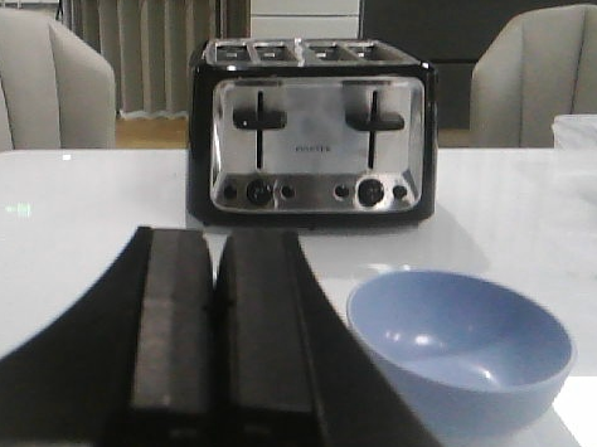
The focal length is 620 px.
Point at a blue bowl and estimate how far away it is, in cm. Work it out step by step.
Position in the image: (477, 359)
Edges: (410, 271), (529, 421)
Apparent size = sqrt((529 - 410)^2 + (421 - 271)^2) = 191 px
Physical size ≈ 13.0 cm
Depth = focal length * physical size / apparent size = 620 * 13.0 / 191 = 42.2 cm
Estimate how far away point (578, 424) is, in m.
0.383
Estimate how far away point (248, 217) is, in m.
0.638
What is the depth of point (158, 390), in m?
0.074
